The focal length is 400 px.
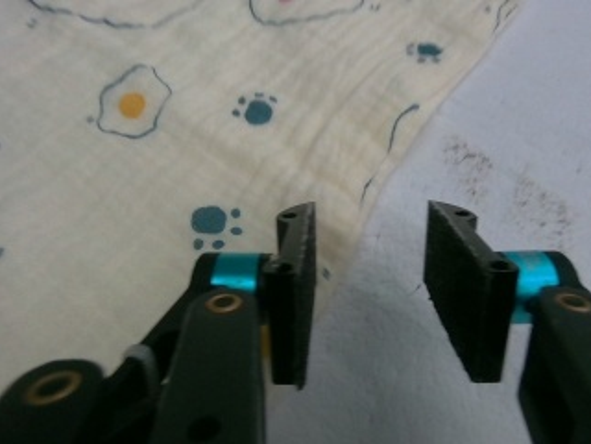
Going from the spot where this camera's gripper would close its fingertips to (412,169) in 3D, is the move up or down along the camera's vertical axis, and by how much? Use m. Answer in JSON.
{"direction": "up", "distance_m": 0.024}

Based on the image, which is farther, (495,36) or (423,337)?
(495,36)

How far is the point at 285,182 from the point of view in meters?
0.133

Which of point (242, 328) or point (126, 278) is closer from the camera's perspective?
point (242, 328)

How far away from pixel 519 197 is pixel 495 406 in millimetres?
68

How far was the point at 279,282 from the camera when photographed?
71 millimetres

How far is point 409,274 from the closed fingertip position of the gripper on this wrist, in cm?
1.9

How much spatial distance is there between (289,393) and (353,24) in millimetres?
149

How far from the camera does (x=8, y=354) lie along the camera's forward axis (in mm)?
108

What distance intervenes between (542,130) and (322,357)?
117 mm

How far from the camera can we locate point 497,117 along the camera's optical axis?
147 mm

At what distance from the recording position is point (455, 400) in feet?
0.329

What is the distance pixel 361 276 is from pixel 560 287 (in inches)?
2.24

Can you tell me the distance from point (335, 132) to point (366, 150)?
0.53 inches

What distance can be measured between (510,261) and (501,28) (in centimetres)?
14.9

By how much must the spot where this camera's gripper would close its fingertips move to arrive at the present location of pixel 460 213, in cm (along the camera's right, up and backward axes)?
(2.0, 0.8, 2.1)

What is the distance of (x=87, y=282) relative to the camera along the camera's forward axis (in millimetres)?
117

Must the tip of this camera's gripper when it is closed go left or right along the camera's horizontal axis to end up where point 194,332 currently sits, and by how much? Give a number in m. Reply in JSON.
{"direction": "left", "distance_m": 0.034}

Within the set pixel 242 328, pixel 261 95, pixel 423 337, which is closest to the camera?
pixel 242 328

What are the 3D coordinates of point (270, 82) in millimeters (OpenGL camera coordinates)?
(-9, 53, -155)

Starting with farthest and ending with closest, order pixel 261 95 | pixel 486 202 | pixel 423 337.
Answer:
pixel 261 95, pixel 486 202, pixel 423 337

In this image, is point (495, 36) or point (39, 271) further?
point (495, 36)

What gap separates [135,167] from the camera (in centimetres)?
13.6

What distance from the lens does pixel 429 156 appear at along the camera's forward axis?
13.8 centimetres

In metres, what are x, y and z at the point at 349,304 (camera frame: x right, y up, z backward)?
(0.016, -0.023, -0.113)

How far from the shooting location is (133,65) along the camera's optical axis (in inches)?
6.26

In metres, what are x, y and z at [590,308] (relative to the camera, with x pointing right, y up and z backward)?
(0.048, -0.014, -0.061)
